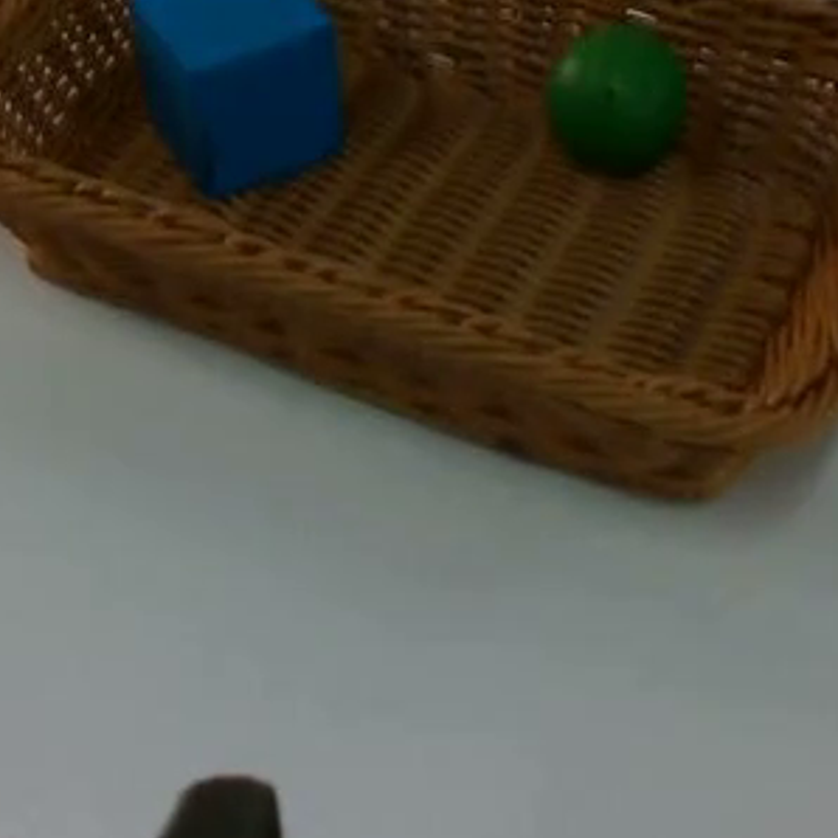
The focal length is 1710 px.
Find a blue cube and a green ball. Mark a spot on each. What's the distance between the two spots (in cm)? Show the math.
Blue cube: at (237, 49), depth ~ 51.5 cm
Green ball: at (620, 77), depth ~ 52.9 cm
Difference across the image ~ 11.7 cm
Depth difference = 52.9 - 51.5 = 1.4 cm
Straight-line distance = sqrt(difference across the image**2 + depth difference**2) = sqrt(11.7**2 + 1.4**2) = 11.8 cm
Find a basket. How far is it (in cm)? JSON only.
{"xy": [662, 327], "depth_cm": 50.5}
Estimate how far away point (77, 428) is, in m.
0.51
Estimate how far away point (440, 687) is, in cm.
44.5
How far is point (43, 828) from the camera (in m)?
0.42
